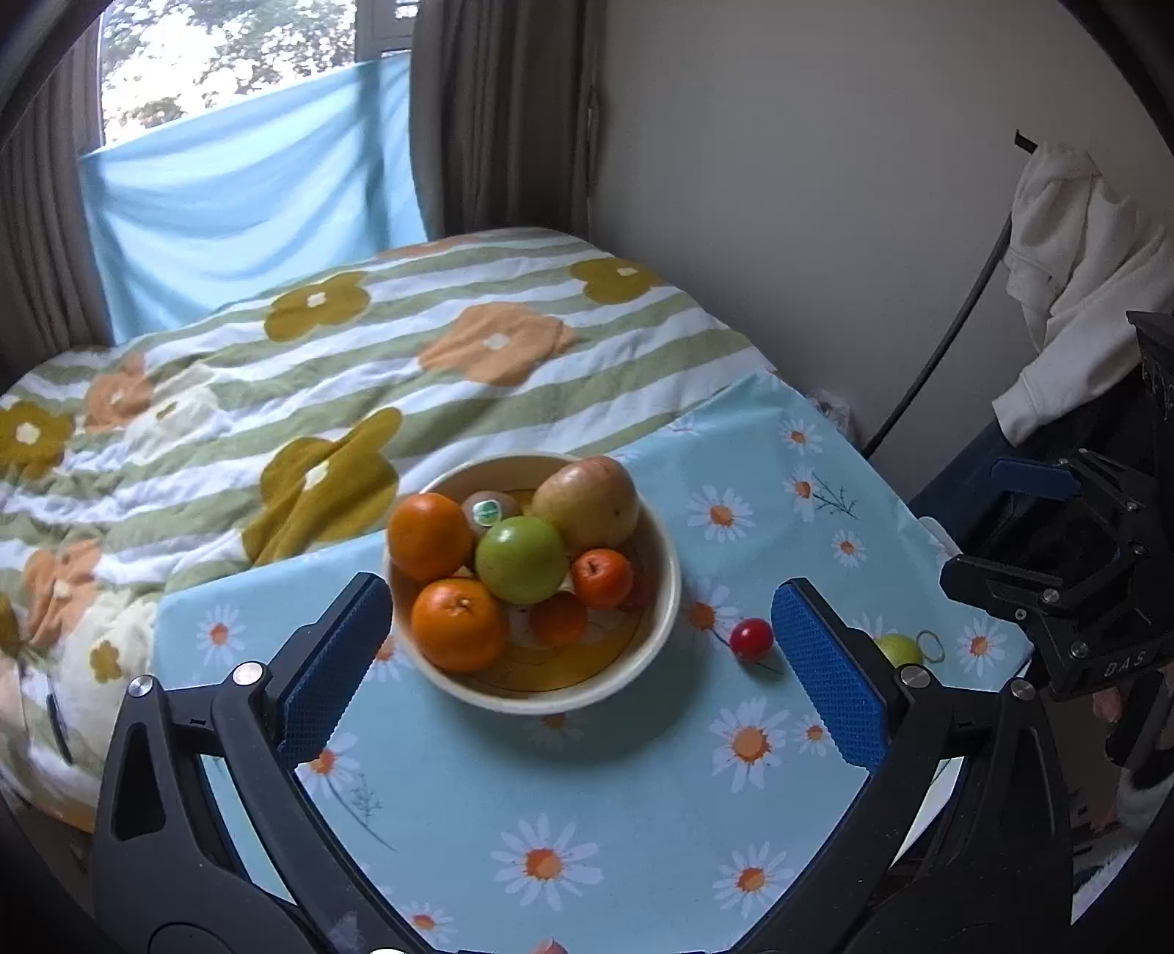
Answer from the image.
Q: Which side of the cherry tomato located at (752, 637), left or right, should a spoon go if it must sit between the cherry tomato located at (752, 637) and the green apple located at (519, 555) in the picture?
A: left
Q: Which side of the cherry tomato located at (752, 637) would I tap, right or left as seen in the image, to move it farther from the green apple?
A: left
